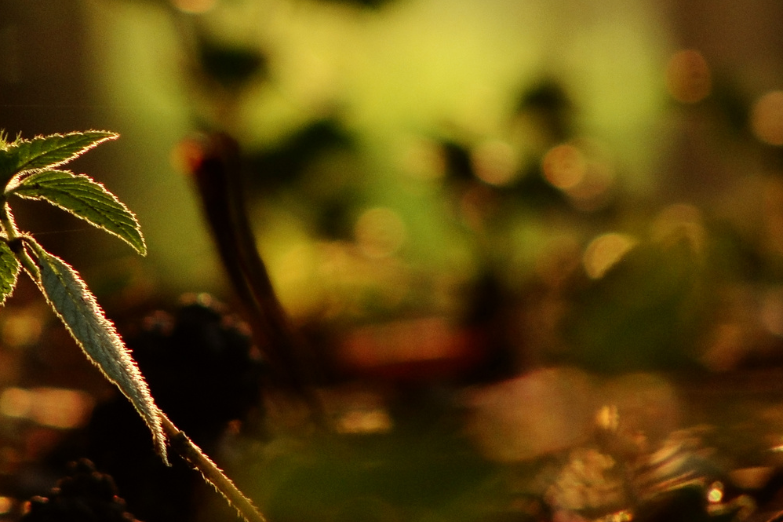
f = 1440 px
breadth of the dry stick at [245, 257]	0.007m.
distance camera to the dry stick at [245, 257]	0.283m.
